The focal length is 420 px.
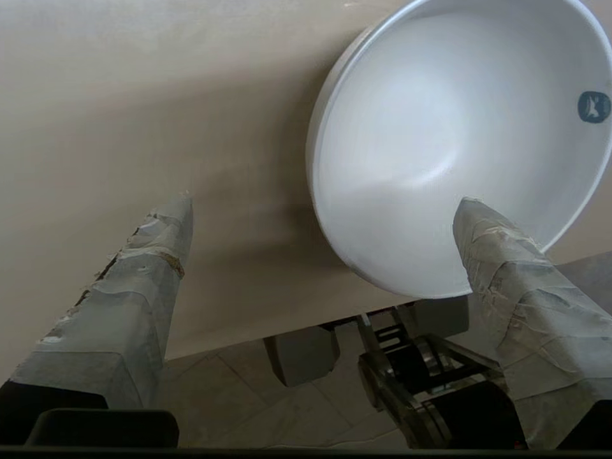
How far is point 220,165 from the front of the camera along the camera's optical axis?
0.197 metres

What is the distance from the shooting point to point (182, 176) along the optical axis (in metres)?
0.195

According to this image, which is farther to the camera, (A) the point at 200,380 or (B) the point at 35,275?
(A) the point at 200,380

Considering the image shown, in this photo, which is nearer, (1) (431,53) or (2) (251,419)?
(1) (431,53)

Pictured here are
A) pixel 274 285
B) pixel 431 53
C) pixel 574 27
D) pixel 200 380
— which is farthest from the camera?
pixel 200 380

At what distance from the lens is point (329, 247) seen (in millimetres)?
231

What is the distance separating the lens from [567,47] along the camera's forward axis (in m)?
0.150

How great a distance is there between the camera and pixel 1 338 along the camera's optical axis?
205mm

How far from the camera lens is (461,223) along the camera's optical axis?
0.135 metres

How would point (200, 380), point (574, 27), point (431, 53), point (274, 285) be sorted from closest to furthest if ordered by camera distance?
point (574, 27) < point (431, 53) < point (274, 285) < point (200, 380)

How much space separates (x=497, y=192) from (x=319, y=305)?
0.372ft

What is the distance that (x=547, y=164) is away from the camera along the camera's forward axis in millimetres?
178

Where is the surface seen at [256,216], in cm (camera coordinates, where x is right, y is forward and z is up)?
(-2.6, 21.3, 0.7)

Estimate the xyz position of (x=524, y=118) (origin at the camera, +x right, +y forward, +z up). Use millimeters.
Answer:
(94, 181, 47)

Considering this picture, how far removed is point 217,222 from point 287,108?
2.60 inches

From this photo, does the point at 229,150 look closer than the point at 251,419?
Yes

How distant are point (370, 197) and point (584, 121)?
0.089m

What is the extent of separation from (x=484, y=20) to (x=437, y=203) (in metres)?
0.082

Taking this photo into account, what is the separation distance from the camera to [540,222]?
0.180m

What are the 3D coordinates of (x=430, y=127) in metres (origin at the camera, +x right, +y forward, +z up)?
(0.059, 0.199, 0.049)

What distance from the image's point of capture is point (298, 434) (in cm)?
166.6

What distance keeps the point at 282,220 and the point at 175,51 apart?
3.69 inches

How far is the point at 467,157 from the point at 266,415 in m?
1.566
